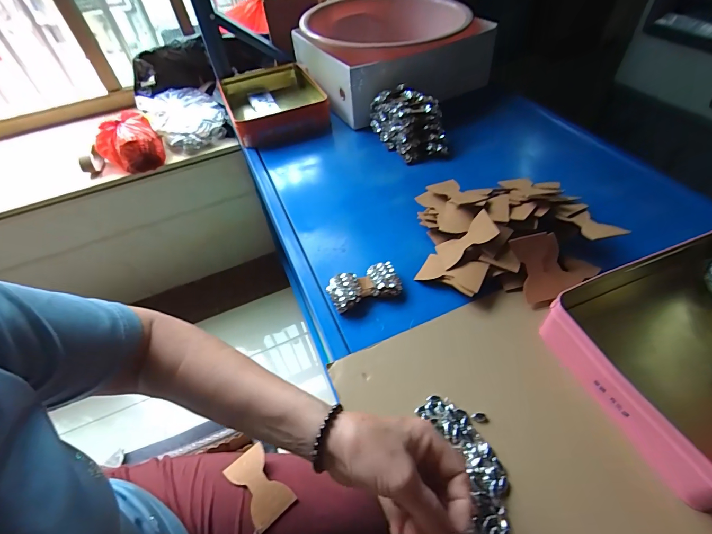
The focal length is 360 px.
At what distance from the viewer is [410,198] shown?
0.578 meters

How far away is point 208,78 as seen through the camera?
1232 millimetres

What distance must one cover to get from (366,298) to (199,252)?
3.589 ft

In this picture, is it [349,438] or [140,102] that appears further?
[140,102]

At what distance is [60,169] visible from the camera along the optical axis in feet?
4.356

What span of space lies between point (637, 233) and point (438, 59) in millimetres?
519

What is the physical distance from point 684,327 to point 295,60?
0.939 meters

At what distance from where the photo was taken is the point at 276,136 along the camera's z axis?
2.492 ft

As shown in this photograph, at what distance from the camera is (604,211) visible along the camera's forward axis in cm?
56.7

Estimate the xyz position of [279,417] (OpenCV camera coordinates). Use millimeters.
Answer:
(-59, 117, 277)

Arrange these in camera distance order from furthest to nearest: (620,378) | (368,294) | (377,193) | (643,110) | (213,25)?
(643,110) > (213,25) > (377,193) > (368,294) > (620,378)

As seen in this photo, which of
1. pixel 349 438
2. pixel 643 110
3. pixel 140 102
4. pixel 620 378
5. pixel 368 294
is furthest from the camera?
pixel 140 102

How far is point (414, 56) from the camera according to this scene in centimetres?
70.2

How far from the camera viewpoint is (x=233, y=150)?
1095 millimetres

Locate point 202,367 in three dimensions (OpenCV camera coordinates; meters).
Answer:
(-0.126, 0.083, 0.294)

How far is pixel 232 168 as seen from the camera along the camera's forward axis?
113.8cm

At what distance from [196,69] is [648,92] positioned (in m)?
1.385

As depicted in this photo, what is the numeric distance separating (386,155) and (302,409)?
53.3 centimetres

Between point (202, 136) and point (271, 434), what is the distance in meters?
1.030

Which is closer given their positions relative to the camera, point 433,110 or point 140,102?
point 433,110

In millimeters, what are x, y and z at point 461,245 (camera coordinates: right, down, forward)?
(136, -28, 465)

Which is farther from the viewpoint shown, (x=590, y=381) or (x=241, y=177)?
(x=241, y=177)

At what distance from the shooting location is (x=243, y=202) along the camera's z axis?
4.137ft
